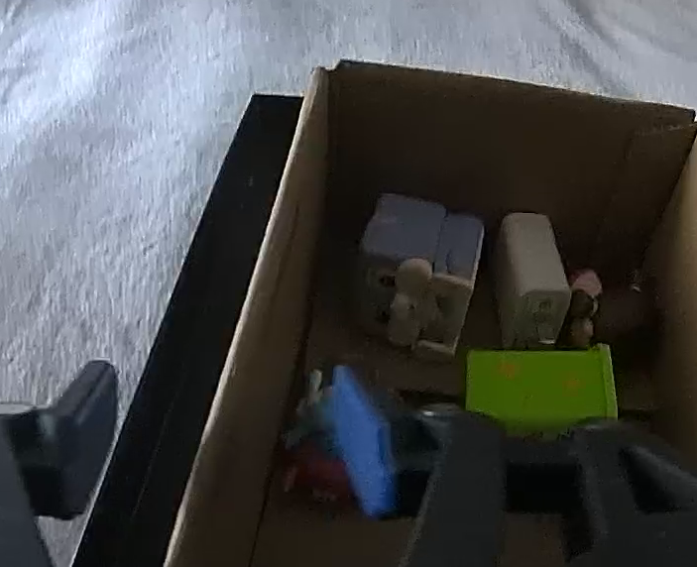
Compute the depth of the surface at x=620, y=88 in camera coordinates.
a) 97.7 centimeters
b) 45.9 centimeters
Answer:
b
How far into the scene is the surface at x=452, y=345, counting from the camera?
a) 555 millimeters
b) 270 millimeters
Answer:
b
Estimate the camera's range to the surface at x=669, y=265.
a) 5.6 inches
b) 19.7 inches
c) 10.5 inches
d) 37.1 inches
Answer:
c
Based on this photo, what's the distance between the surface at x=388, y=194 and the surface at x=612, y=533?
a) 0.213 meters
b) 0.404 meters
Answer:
a
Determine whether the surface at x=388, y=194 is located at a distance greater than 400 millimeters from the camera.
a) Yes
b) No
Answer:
b
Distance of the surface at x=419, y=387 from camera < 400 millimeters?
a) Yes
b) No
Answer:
a
